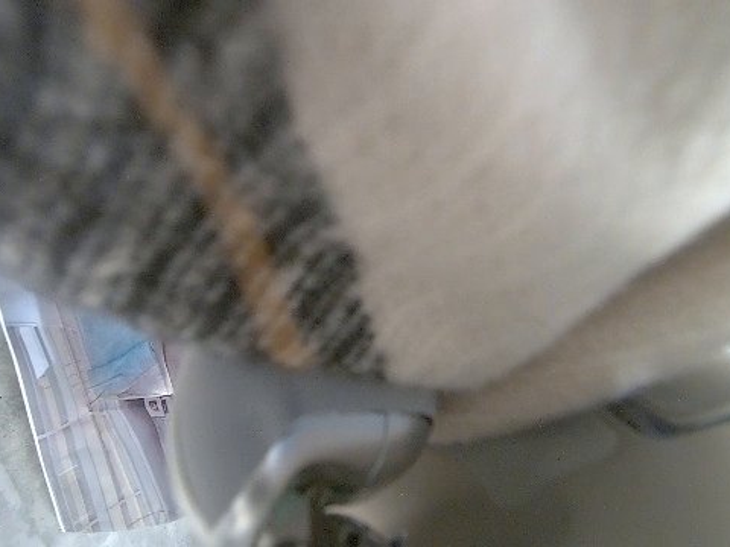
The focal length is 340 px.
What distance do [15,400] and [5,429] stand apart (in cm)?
6.0

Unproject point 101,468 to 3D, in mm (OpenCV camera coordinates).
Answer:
(-680, 462, 792)

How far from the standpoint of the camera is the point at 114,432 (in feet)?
2.59

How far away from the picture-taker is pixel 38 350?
707mm

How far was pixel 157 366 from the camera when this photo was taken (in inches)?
28.58

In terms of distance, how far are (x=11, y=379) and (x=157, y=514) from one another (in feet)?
1.56

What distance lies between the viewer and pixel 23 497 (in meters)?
0.71

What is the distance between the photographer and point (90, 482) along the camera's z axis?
0.78m

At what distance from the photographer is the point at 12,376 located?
2.423ft

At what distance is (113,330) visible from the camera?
73.2 centimetres

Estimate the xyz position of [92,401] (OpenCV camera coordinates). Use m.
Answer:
(-0.691, 0.298, 0.783)

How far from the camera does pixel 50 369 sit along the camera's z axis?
72.4cm

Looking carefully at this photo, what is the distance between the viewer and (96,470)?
78.4 cm

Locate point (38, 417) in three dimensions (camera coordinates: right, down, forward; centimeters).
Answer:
(-75.4, 30.5, 70.4)
